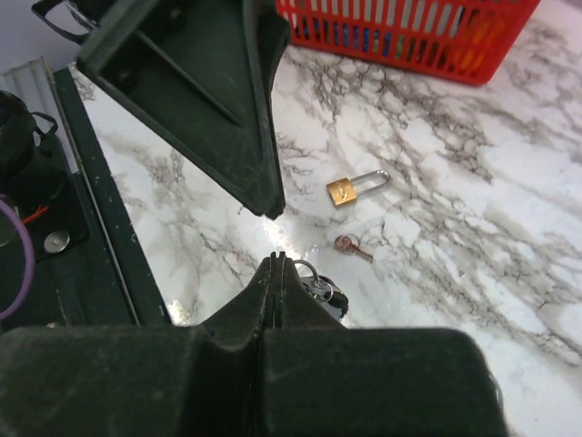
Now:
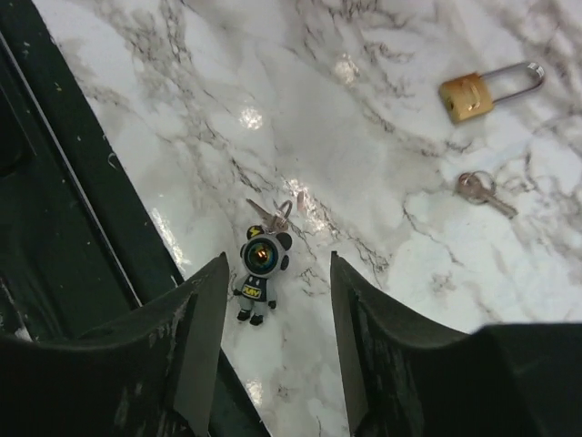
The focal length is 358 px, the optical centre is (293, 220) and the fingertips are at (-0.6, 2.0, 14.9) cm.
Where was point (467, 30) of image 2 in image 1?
[346, 155]
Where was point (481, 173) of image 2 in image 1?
[351, 235]
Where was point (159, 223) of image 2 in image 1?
[155, 272]
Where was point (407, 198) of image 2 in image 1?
[305, 252]
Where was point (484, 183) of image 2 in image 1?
[353, 241]
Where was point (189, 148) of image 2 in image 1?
[177, 228]
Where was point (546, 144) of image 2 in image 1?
[394, 216]
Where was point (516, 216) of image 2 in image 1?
[374, 260]
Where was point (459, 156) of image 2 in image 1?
[339, 226]
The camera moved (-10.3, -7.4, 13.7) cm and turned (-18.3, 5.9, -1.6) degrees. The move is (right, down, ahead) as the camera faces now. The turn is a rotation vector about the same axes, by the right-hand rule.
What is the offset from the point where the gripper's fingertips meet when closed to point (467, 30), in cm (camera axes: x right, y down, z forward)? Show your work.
Match in image 1: (346, 155)
Lens distortion: small
With the camera's turn undone = (346, 155) rotated by (18.3, -5.9, 1.6) degrees = (316, 28)
Disparity in x = 316 - 467 = -151 px
Pixels from centre = 316 - 293 = 23 px
Depth = (focal length × move right - pixels from centre × move ahead) / disparity = (358 × (-10.3) - 23 × 13.7) / (-151) = (-3687.4 - 315.1) / (-151) = -4002.5 / (-151) = 26.5 cm
Right of the camera ≈ 13.1 cm
Down from the camera ≈ -14.2 cm
Offset = (right, down, depth) - fingertips = (13.1, -14.2, 26.5) - (-0.6, 2.0, 14.9) = (13.7, -16.2, 11.6) cm
If I closed now, would that point be between the fingertips? no
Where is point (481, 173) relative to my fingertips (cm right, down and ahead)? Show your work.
Match in image 1: (351, 235)
Lens distortion: small
With the camera's turn undone = (351, 235) rotated by (18.3, -5.9, 1.6) degrees = (316, 120)
Disparity in x = 316 - 481 = -165 px
Pixels from centre = 316 - 293 = 23 px
Depth = (focal length × move right - pixels from centre × move ahead) / disparity = (358 × (-10.3) - 23 × 13.7) / (-165) = (-3687.4 - 315.1) / (-165) = -4002.5 / (-165) = 24.3 cm
Right of the camera = (x - centre x) × depth / focal length = (481 - 293) × 24.3 / 358 = 12.8 cm
Down from the camera = (y - centre y) × depth / focal length = (173 - 220) × 24.3 / 358 = -3.2 cm
Offset = (right, down, depth) - fingertips = (12.8, -3.2, 24.3) - (-0.6, 2.0, 14.9) = (13.4, -5.2, 9.4) cm
If I closed now, would that point be between the fingertips? no
